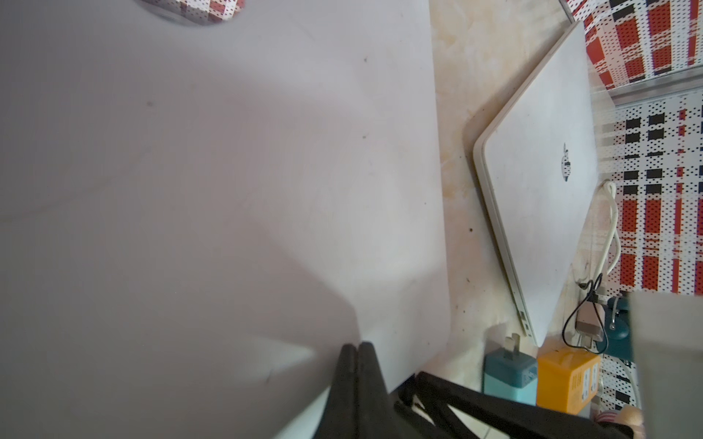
**distance from camera to the spot at (346, 22) in cm?**
9.4

**distance from camera to the spot at (136, 392) in cm?**
6.1

**distance from camera to the teal adapter at (509, 372) in cm?**
18.5

**distance from camera to the spot at (384, 292) in cm?**
11.0

**distance from camera to the spot at (337, 220) in cm?**
9.4

**distance from camera to the spot at (455, 117) in cm?**
16.3

**I'd like the distance from the camera to the spot at (171, 186). [cm]**
6.4

